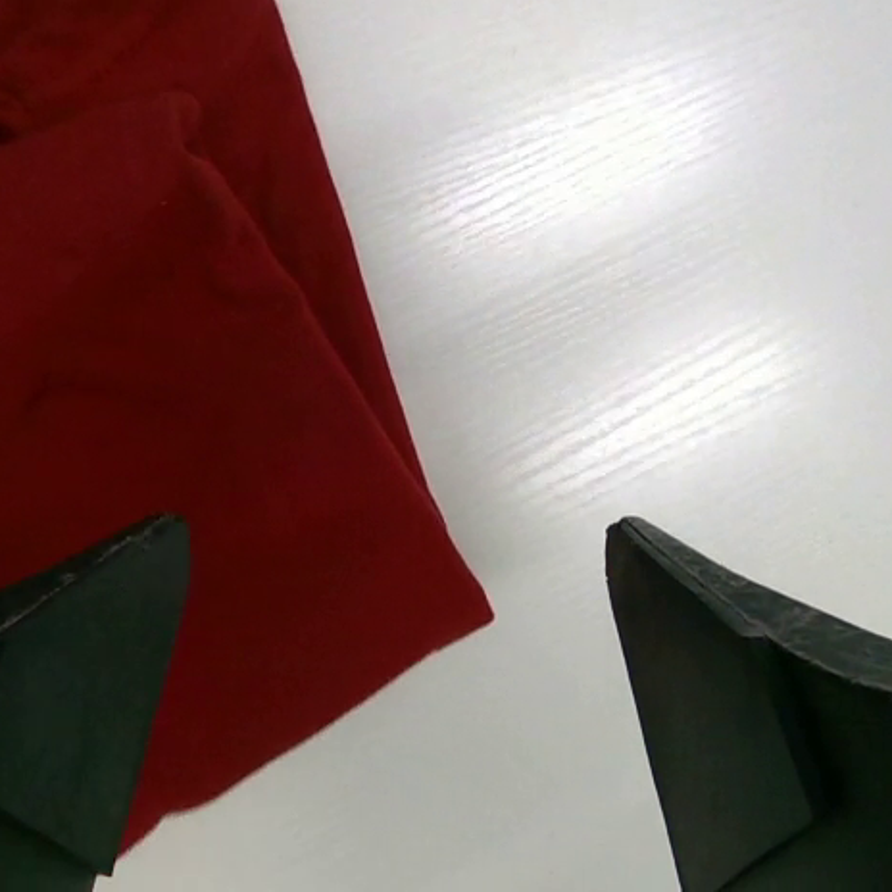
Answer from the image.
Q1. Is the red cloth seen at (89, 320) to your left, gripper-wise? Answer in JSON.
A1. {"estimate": true}

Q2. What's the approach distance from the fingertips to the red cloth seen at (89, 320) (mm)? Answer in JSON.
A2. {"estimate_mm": 75}

